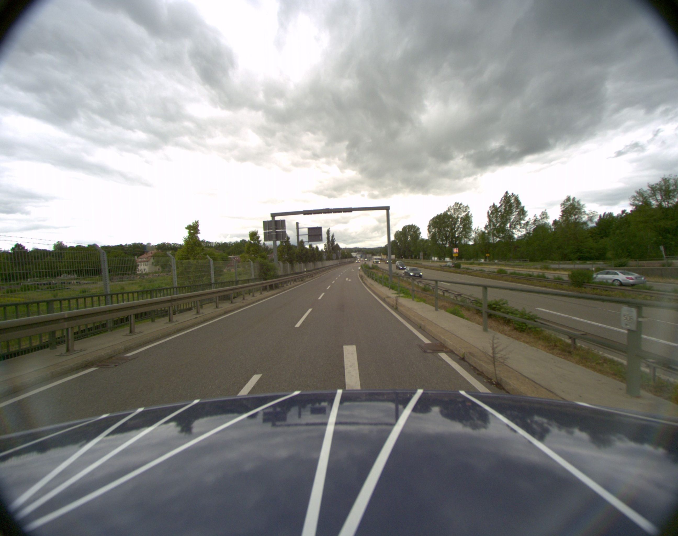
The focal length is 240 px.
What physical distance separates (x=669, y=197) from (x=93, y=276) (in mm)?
61968

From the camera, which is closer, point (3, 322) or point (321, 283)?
point (3, 322)

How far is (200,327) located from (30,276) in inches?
147

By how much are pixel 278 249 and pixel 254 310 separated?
1755 cm

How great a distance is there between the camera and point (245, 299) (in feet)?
43.6

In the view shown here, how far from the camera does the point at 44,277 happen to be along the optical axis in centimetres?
488

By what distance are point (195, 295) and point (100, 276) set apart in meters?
3.55

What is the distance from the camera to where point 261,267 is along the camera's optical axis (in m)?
17.7

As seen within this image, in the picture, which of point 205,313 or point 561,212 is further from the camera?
point 561,212

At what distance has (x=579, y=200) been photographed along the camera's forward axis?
159 feet

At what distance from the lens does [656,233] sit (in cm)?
3563

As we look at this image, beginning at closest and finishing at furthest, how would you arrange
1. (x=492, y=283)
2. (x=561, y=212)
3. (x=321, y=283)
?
(x=321, y=283)
(x=492, y=283)
(x=561, y=212)

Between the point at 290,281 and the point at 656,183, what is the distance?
55231mm

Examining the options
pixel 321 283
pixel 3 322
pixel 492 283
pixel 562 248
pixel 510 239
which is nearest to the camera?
pixel 3 322

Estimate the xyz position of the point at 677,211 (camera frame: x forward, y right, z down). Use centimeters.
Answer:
(3390, 4807, -839)

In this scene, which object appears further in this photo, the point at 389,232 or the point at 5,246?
the point at 389,232

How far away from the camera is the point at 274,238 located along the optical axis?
23.1m

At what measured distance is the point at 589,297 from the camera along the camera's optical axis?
17.9 metres

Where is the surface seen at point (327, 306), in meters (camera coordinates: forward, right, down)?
(10.88, -0.60, 1.63)

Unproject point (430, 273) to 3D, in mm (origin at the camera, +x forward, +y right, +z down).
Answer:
(41178, 15581, 555)

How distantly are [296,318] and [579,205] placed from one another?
65000 mm

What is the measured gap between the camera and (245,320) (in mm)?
8332

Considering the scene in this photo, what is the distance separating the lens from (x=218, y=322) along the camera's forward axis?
8.27 metres
